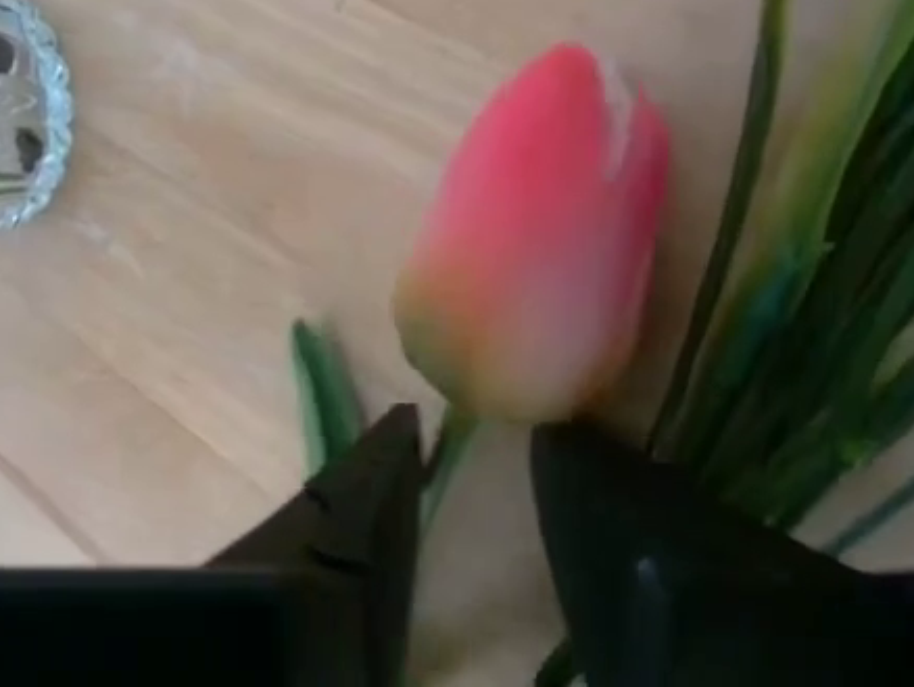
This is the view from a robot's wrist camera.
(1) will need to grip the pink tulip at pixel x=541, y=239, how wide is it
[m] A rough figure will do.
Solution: about 0.03 m
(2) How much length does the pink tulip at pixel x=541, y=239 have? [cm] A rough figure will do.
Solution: about 4 cm
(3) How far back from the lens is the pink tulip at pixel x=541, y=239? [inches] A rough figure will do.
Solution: about 3 in
